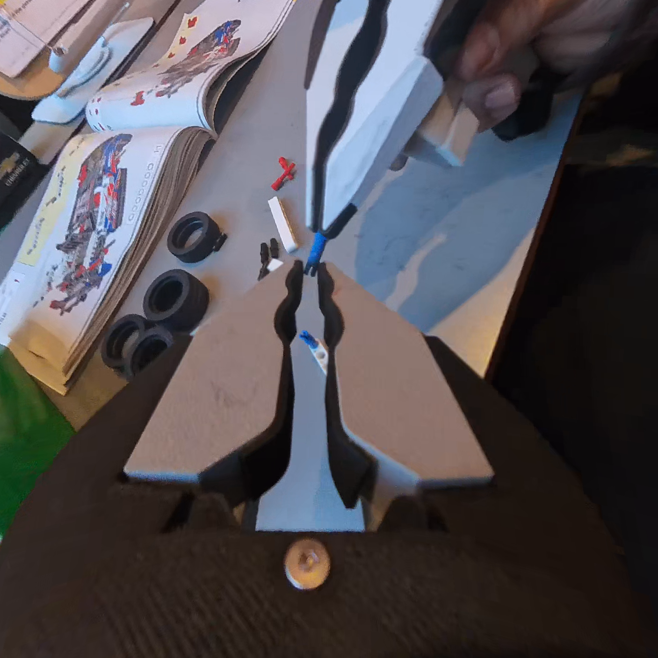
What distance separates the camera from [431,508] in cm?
6.4

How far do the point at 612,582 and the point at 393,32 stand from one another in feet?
0.505

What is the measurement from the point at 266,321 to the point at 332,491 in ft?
0.418

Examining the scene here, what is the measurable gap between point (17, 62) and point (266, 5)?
30.4 cm

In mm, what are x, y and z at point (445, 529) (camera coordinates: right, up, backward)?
(17, -30, -61)

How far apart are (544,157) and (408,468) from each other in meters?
0.225

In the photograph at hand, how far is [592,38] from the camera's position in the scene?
163 mm

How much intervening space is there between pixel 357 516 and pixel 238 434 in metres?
0.137

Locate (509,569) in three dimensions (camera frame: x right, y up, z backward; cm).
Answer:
(2.3, -3.1, -5.3)

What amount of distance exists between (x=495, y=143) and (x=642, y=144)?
977 mm

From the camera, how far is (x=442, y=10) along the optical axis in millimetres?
110

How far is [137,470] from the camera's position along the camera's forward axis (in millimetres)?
65

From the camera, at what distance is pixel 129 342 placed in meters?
0.290

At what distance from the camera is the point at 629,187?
0.282 meters

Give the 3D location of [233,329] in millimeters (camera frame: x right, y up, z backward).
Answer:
(-25, 0, -97)

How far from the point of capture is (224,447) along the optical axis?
69 millimetres

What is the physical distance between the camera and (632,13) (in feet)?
0.500

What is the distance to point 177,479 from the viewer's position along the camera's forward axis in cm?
6.5
